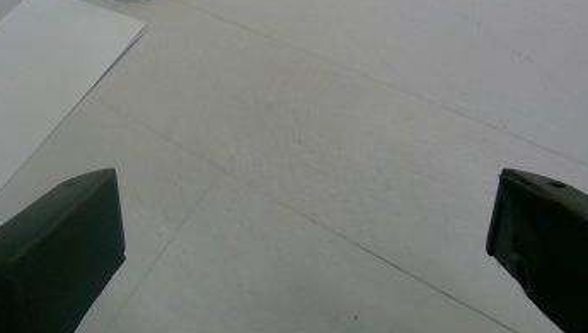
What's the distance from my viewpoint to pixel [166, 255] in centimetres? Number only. 17.5
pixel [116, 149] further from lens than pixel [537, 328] Yes.
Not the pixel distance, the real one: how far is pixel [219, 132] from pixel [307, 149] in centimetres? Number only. 5.0
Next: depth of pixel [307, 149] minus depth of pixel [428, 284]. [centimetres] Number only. 3.1
